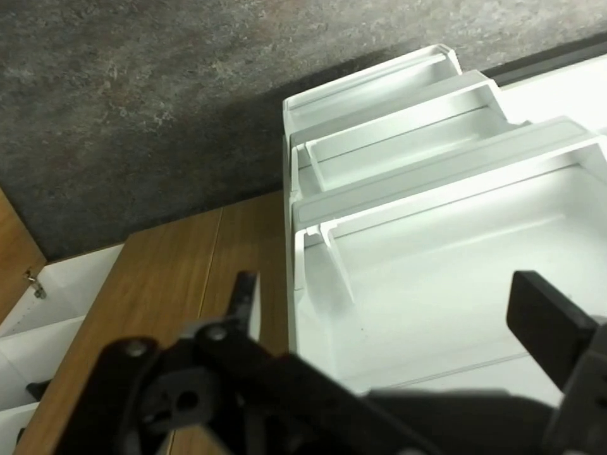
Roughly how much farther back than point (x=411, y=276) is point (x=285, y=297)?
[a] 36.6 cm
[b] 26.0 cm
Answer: a
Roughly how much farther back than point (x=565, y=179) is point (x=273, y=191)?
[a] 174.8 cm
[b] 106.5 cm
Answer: b
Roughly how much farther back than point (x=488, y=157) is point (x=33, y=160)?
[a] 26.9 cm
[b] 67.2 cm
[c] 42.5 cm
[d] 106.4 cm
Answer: d
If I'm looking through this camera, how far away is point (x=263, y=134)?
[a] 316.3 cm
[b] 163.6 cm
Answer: b
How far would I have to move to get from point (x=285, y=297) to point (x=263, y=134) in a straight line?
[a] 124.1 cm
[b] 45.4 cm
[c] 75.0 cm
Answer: c
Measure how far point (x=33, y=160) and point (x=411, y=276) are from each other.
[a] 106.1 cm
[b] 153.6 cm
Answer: b
